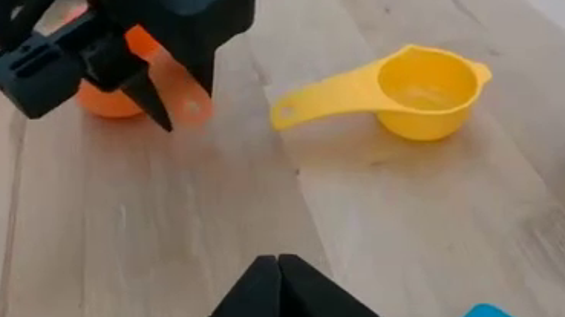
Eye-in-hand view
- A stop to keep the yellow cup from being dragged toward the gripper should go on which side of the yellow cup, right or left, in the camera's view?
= left
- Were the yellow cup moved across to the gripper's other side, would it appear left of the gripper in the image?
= yes
